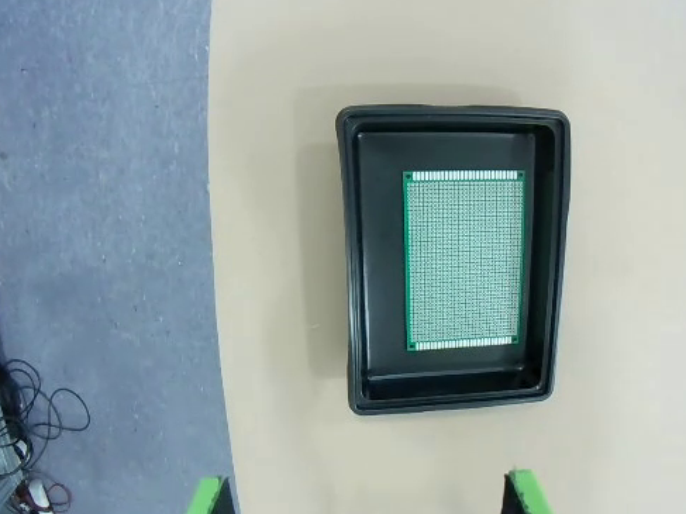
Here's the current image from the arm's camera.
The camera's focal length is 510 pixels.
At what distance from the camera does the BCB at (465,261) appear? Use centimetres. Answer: 32.5
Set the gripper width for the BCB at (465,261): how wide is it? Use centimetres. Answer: 8.1
